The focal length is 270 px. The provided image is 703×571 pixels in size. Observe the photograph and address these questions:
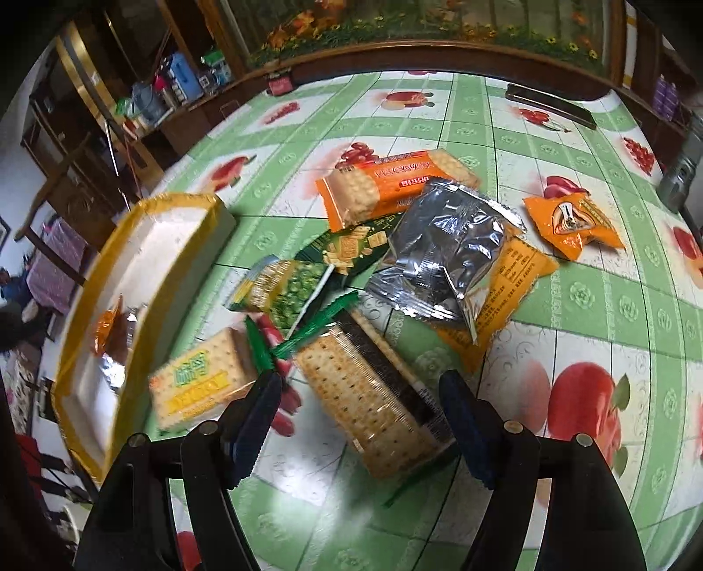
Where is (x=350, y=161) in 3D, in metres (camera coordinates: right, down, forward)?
(-0.008, -0.142, 0.247)

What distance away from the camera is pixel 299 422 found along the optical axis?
0.471 ft

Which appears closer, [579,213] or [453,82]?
[579,213]

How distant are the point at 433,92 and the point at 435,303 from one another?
39.0 centimetres

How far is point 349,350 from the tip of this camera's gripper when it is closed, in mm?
16

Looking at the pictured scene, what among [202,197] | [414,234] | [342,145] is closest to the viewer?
[414,234]

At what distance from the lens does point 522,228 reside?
0.136 m

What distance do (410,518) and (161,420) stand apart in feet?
0.555

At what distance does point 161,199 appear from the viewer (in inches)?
9.73

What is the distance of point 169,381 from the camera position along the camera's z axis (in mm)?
150

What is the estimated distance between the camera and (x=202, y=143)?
37.3cm

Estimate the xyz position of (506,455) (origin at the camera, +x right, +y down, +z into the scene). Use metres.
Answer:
(0.043, 0.044, 0.060)

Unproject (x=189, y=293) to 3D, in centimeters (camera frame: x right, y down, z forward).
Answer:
(-14.5, -0.8, 19.9)

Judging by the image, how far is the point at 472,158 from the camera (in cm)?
21.9

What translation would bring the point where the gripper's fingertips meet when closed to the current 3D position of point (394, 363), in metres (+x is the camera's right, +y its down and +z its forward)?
(0.017, -0.007, 0.001)

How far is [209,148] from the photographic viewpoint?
14.87 inches

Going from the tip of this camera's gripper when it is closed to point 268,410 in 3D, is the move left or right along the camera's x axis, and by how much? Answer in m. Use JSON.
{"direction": "left", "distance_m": 0.035}

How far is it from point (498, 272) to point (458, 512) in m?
0.136

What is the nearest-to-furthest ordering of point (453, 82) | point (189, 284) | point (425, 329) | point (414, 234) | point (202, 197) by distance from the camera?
point (414, 234) → point (425, 329) → point (189, 284) → point (202, 197) → point (453, 82)

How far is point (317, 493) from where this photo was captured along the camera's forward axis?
0.122m

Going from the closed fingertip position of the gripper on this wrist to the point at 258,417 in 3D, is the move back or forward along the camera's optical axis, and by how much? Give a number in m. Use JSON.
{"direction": "back", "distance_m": 0.045}

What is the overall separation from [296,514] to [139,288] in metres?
0.283

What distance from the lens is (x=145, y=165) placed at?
4.673 feet

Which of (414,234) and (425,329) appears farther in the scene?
(425,329)

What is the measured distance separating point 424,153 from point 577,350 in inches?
7.49

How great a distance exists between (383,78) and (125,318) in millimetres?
553

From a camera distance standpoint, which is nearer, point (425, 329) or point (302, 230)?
point (425, 329)
